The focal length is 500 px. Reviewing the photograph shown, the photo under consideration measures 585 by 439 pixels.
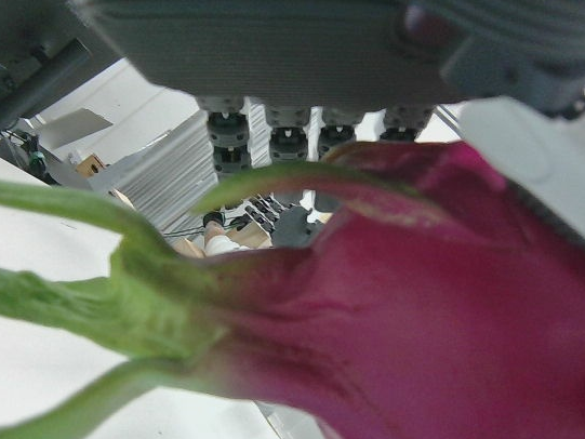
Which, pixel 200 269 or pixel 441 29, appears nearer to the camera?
pixel 441 29

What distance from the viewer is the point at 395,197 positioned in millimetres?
104

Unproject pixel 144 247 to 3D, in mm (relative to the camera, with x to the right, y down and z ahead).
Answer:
(-37, 7, 124)

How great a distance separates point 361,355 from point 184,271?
1.80 inches

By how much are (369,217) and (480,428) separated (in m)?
0.047

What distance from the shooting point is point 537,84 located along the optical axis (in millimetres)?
74

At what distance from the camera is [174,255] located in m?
0.129

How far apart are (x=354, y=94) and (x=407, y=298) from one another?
0.135ft

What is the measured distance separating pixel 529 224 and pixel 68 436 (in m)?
0.141

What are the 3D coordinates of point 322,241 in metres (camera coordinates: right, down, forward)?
(0.007, 0.005, 0.116)

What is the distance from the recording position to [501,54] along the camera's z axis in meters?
0.073

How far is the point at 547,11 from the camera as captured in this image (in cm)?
6.5

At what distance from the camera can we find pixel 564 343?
0.094m

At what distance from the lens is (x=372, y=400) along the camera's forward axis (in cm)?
10.1

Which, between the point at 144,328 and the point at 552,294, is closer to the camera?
the point at 552,294

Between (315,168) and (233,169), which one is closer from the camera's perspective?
(315,168)

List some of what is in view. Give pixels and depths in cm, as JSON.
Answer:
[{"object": "dragon fruit", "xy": [457, 343], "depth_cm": 9.6}]

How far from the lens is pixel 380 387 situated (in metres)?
0.101
